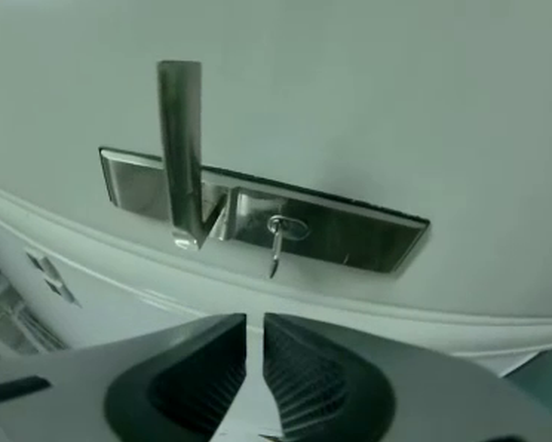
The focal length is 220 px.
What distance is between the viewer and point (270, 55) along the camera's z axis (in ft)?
0.412

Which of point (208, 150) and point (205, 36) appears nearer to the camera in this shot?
point (205, 36)

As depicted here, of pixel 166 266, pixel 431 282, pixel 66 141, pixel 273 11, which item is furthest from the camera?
pixel 166 266

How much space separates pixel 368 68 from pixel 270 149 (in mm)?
89

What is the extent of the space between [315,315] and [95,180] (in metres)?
0.316

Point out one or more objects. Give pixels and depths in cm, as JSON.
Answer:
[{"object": "small silver key", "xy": [278, 245], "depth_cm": 21.0}]

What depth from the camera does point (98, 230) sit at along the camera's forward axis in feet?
0.854

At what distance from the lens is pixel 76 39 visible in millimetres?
115

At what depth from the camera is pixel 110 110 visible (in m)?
0.156

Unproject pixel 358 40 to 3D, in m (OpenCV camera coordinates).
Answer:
(0.055, -0.112, 0.114)

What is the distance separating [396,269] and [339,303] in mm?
86

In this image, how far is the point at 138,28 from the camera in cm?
11.5

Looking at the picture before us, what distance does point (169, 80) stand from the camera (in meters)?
0.087

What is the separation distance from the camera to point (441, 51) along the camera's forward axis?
0.352ft

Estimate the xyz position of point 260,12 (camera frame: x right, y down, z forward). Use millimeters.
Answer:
(-7, -132, 109)

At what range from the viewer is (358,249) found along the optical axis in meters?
0.206

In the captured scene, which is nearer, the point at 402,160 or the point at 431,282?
the point at 402,160

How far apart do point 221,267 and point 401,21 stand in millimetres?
283
